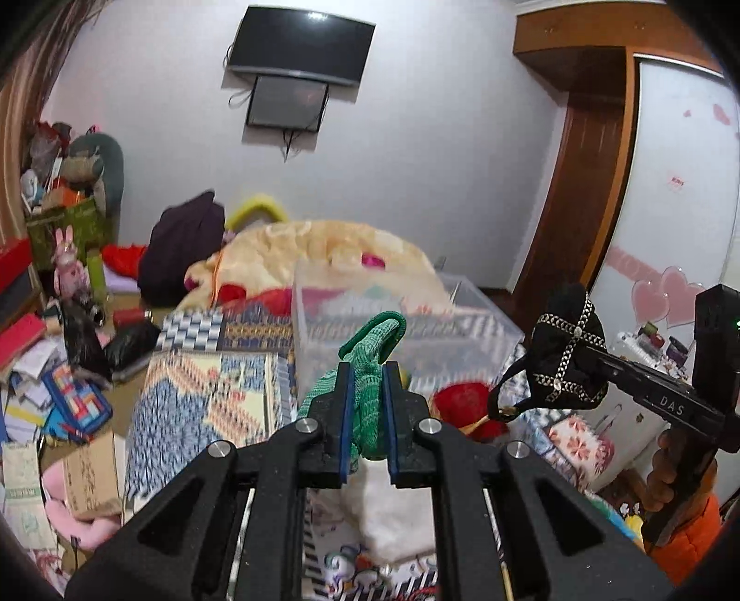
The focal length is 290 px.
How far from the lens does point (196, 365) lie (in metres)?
0.264

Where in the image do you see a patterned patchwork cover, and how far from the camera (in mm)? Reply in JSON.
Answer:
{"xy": [202, 398], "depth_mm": 232}

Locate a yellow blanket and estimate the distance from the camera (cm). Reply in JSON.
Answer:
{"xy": [318, 250], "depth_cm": 86.3}

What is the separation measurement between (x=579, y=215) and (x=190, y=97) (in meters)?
2.686

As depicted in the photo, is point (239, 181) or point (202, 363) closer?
point (202, 363)

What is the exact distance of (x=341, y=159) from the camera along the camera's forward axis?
149.2cm

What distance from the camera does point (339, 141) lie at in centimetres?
143.6

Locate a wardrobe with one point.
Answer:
(671, 231)

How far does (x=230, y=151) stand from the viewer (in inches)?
49.69

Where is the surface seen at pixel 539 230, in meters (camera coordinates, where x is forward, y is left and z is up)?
(2.098, -1.461, 0.604)

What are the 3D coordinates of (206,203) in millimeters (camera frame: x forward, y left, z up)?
(850, 581, 342)

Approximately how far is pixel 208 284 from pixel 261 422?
1.681 ft

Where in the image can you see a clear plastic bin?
[330, 347]

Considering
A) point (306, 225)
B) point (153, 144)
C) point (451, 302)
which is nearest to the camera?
point (451, 302)

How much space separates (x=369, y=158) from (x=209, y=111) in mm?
979

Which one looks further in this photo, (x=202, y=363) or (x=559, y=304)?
(x=202, y=363)

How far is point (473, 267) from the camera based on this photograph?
2224mm

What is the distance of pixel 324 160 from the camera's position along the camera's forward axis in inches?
57.77

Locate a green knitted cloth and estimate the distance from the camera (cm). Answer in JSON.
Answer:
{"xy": [370, 356], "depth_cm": 13.1}

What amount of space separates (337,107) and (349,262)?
1075 mm

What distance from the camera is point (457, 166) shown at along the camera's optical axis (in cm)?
172.4

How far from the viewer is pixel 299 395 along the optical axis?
10.10 inches
